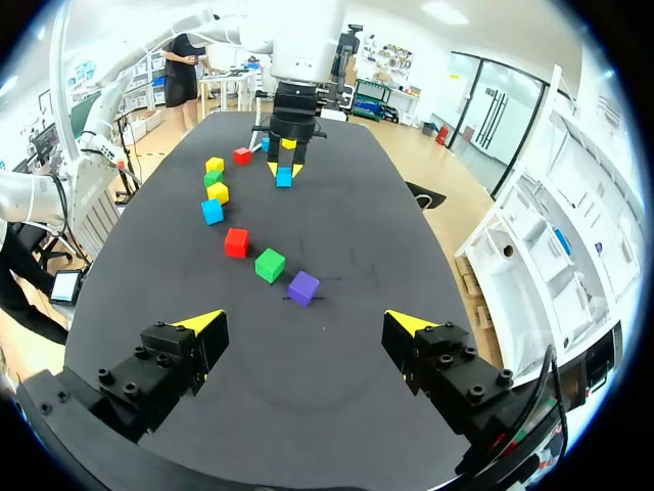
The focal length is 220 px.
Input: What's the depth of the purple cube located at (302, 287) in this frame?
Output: 263 mm
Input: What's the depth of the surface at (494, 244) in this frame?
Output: 1088 mm
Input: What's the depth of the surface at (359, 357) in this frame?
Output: 238 mm
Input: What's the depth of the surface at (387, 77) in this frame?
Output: 3155 mm
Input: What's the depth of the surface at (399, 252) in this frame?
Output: 365 mm
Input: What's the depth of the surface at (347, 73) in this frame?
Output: 2650 mm
